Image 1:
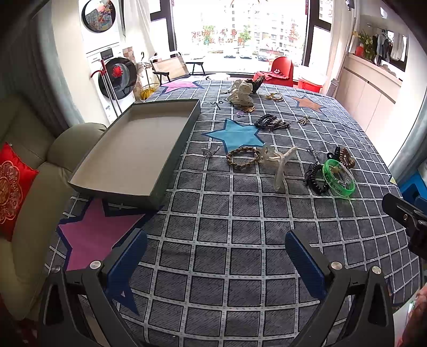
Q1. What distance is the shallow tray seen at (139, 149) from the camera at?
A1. 31.0 cm.

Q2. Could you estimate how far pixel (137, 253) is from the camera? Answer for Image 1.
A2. 9.0 cm.

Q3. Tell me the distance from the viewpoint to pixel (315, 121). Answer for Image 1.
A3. 37.4 cm.

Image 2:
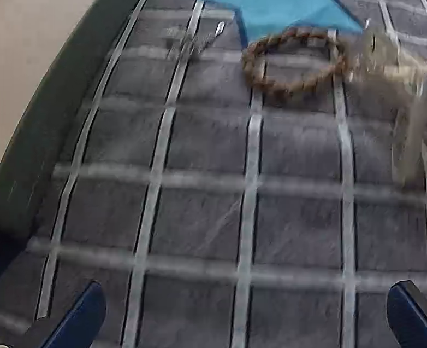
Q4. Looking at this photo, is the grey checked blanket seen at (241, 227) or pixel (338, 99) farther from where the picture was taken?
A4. Pixel (338, 99).

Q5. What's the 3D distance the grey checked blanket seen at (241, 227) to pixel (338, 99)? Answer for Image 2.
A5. 8.5 cm.

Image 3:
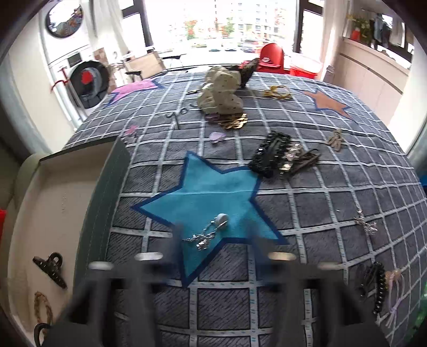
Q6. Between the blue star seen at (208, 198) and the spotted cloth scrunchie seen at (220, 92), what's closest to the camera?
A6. The blue star.

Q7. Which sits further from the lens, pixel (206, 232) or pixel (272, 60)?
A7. Pixel (272, 60).

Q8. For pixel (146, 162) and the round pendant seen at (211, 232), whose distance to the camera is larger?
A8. Pixel (146, 162).

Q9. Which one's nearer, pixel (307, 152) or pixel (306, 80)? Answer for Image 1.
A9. Pixel (307, 152).

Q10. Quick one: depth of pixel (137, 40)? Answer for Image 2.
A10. 19.6 cm.

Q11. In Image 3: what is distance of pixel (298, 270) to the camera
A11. 6.5 cm.

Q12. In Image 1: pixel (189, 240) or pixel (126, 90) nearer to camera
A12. Pixel (189, 240).

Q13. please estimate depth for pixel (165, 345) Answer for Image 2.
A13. 11.9 cm.

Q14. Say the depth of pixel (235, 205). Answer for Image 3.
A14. 14.1 cm.

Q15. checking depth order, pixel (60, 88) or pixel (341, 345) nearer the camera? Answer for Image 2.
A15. Pixel (341, 345).

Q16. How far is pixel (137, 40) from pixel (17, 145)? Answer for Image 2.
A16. 10.5 cm.

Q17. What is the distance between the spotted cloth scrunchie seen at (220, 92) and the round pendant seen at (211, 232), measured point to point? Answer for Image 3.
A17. 18.1 cm.

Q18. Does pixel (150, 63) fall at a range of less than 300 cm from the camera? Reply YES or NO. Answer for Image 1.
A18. YES.

